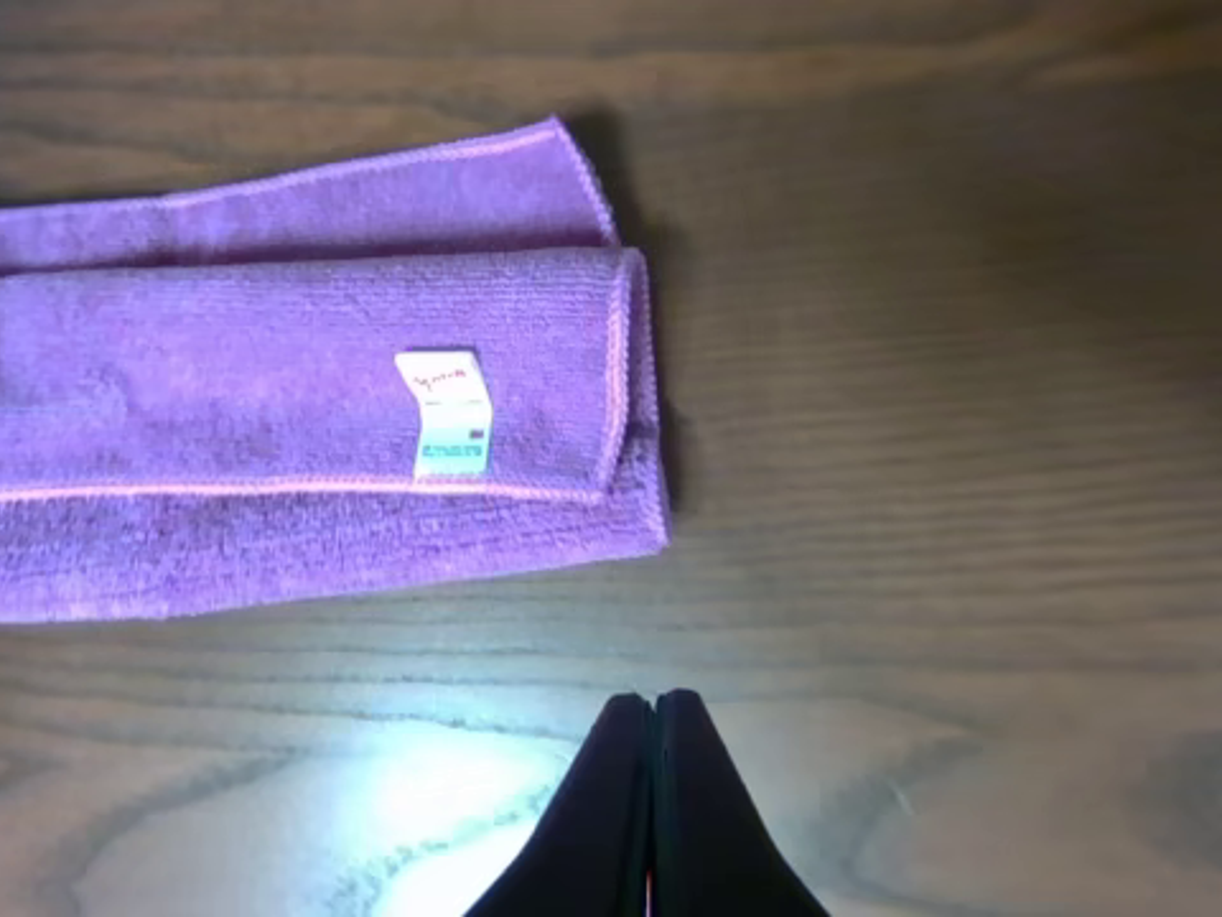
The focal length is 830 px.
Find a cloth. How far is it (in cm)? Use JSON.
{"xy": [133, 408], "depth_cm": 23.2}
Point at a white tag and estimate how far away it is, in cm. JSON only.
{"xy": [439, 370], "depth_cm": 21.4}
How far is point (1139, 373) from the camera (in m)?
0.221
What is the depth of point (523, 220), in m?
0.235
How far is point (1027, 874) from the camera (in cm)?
22.0
